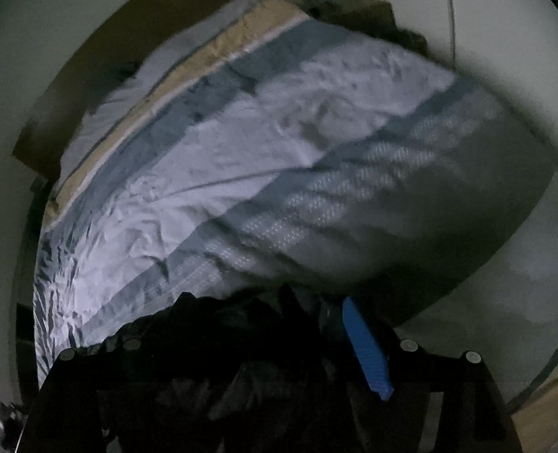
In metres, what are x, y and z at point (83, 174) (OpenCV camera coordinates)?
(-0.924, -0.256, 0.850)

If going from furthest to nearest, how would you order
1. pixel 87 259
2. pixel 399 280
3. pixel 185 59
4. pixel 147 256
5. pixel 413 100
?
pixel 185 59, pixel 87 259, pixel 147 256, pixel 413 100, pixel 399 280

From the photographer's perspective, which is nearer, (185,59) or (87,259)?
(87,259)

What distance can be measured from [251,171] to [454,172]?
0.318 metres

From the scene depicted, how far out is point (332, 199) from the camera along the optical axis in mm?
315

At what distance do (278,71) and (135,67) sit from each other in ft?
2.936

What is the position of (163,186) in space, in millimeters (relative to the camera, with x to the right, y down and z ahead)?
(-263, -92, 504)

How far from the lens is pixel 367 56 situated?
42.8 cm

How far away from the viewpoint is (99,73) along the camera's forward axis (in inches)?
32.55

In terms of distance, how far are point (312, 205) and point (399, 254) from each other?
0.132 m

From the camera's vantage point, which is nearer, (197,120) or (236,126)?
(236,126)

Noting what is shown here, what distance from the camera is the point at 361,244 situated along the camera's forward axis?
276 mm

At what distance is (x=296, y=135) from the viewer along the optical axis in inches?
15.50

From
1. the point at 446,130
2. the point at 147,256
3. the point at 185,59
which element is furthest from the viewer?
the point at 185,59

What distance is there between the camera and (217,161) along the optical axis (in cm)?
45.1

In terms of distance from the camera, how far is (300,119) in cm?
41.0

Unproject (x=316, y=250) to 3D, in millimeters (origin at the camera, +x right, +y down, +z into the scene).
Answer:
(46, 30, 297)

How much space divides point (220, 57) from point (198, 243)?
77.7 centimetres

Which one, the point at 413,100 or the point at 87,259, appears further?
the point at 87,259

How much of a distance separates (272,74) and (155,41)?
0.886m

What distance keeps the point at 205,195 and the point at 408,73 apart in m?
0.472

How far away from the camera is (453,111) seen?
291 millimetres

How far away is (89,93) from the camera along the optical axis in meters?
0.879
